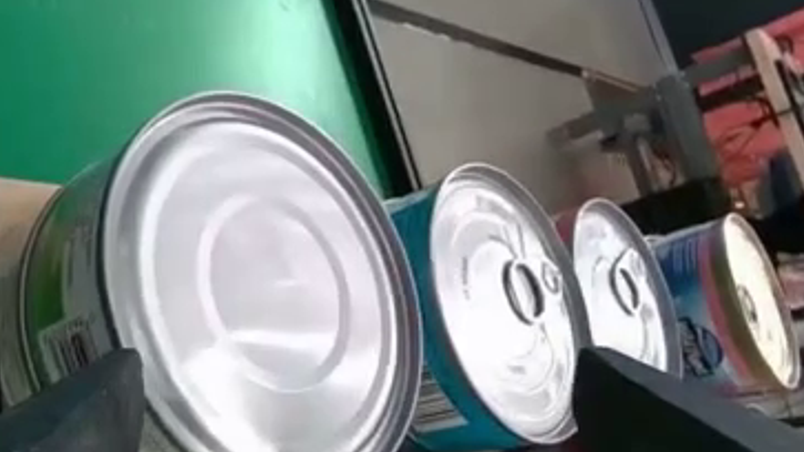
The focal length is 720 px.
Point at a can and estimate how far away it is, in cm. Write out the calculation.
Location: (492, 264)
Opposite edges: (477, 164), (506, 446)
Size in the image = √((506 − 477)² + (446 − 164)²) = 283 px
True size ≈ 8.8 cm
Depth = focal length × true size / size in the image = 720 × 8.8 / 283 = 22.4 cm
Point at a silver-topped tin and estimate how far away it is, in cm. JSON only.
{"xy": [625, 289], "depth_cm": 28.8}
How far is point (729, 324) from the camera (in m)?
0.321
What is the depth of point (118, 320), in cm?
12.1
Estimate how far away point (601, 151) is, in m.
3.145
